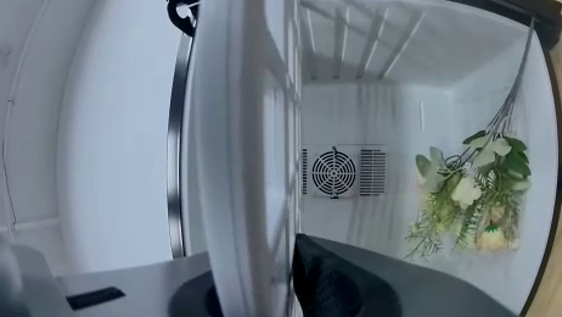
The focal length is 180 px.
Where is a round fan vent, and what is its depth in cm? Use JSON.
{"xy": [335, 167], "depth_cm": 33.2}
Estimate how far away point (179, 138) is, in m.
0.168
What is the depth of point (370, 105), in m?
0.332
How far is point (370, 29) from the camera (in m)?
0.187
